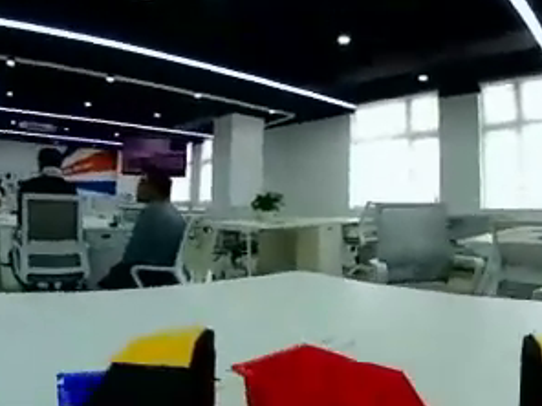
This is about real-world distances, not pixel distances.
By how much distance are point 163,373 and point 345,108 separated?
19.182ft

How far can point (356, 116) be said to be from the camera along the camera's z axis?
5.710m

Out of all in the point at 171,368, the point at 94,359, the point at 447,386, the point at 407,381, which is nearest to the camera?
the point at 171,368

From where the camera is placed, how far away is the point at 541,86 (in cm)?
376.9

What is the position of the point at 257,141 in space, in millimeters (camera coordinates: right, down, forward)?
(-215, -911, 5794)

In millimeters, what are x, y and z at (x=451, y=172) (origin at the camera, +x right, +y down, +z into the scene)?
(2315, -365, 4604)

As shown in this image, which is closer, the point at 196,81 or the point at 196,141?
the point at 196,81

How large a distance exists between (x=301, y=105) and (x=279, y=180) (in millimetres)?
1254

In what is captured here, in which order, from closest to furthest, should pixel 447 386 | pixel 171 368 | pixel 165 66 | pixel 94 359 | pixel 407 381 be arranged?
pixel 171 368, pixel 407 381, pixel 447 386, pixel 94 359, pixel 165 66

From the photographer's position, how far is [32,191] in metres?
2.272

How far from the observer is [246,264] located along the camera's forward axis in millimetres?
4775

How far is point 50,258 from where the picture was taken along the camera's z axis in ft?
7.475

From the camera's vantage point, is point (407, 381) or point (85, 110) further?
point (85, 110)

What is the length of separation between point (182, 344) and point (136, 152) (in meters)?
3.454

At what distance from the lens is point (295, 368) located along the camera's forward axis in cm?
42.8

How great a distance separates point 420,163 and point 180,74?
3.485 meters

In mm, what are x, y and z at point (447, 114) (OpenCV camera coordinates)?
(2333, -1170, 4670)

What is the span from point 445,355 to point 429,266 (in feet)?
5.536

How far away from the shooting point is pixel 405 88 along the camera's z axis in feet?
16.470

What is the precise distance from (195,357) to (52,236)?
2633mm

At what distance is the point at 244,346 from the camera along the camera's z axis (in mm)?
644

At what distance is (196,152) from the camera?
19.145ft

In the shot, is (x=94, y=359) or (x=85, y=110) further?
(x=85, y=110)
